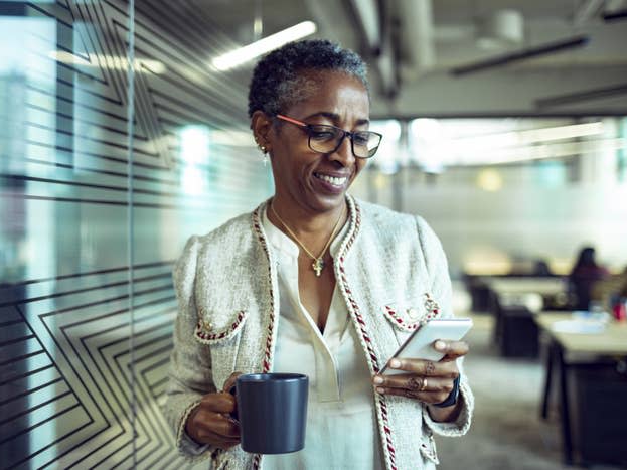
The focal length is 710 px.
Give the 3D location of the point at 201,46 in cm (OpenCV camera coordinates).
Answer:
(-43, -72, 272)

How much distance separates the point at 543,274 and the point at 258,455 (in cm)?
1000

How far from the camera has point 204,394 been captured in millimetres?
1351

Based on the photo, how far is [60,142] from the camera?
1.46 metres

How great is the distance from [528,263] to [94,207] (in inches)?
407

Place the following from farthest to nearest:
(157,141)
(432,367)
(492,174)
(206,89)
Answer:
(492,174), (206,89), (157,141), (432,367)

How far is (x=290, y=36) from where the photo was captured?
3980 mm

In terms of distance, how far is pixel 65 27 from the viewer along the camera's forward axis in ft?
4.83

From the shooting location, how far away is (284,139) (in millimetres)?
1329

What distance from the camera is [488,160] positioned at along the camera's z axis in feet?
39.3

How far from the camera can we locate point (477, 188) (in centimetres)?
1154

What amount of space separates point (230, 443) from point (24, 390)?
0.39 m

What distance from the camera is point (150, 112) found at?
2118 mm

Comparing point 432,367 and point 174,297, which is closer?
point 432,367

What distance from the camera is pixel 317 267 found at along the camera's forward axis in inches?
53.6

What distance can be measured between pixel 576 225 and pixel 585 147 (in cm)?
130

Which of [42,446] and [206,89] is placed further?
[206,89]

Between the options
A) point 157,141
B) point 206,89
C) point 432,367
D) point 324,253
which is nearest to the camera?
point 432,367

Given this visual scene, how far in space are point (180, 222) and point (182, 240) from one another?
63 mm

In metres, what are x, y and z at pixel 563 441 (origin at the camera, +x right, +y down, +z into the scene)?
(1.69, 1.39, 4.78)

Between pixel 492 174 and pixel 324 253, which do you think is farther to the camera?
pixel 492 174

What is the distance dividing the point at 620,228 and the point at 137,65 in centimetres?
1035

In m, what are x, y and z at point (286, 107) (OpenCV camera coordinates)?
(-0.05, -0.24, 1.32)
